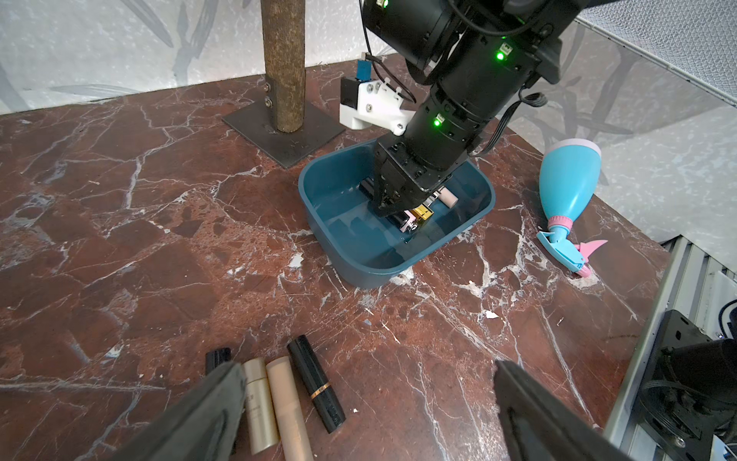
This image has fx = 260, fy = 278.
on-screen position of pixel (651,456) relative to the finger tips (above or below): below
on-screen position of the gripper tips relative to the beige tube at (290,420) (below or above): above
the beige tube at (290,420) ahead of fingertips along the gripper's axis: 60 mm
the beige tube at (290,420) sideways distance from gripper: 63 mm left
